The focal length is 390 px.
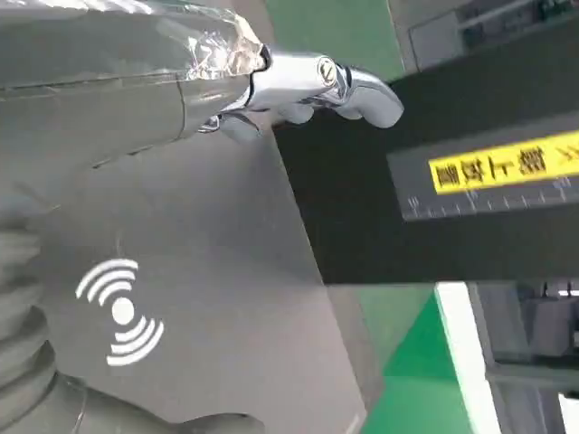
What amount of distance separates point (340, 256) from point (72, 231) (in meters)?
0.190

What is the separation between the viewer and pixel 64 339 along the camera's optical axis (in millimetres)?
179

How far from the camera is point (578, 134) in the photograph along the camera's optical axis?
189 millimetres

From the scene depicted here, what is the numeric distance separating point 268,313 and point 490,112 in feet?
0.640

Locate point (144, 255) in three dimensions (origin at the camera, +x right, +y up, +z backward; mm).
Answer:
(-79, -21, -214)

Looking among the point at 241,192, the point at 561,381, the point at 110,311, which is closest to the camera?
the point at 110,311

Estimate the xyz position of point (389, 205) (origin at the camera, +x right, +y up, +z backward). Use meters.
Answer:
(0.070, 0.008, -0.267)

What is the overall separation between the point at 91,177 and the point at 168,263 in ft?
0.203

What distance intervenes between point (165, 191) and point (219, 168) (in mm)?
46

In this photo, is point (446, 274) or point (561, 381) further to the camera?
point (561, 381)

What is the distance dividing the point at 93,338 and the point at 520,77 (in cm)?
25.3

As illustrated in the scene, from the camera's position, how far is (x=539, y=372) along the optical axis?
2199 millimetres

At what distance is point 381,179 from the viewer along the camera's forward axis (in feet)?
0.868

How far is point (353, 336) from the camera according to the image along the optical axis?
0.362 meters

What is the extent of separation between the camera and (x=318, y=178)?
29.7 centimetres

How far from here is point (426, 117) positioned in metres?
0.233

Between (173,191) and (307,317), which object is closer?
(173,191)

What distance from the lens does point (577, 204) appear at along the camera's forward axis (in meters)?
0.199

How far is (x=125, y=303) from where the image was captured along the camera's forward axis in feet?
0.666

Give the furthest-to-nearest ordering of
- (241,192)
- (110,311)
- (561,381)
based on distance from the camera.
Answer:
(561,381) > (241,192) > (110,311)

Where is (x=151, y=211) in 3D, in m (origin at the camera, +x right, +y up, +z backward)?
(-0.077, 0.003, -0.221)

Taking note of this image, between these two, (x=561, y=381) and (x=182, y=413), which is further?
(x=561, y=381)

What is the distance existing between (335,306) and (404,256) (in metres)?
0.098
